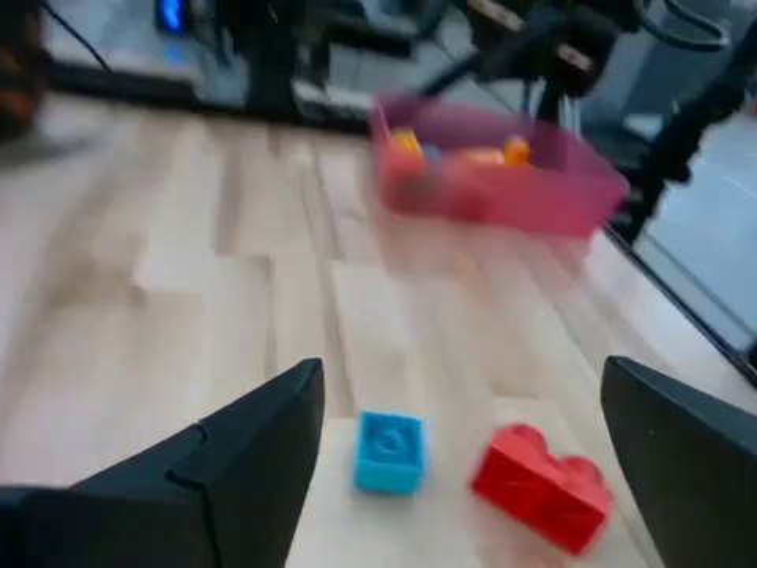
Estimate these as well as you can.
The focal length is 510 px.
Determine the physical width of the small blue brick at pixel x=390, y=459. I need it in inches. Answer in JSON.
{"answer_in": 1.3}
From the camera's point of view, is the small blue brick at pixel x=390, y=459 or the pink tray farther away? Answer in JSON.
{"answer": "pink tray"}
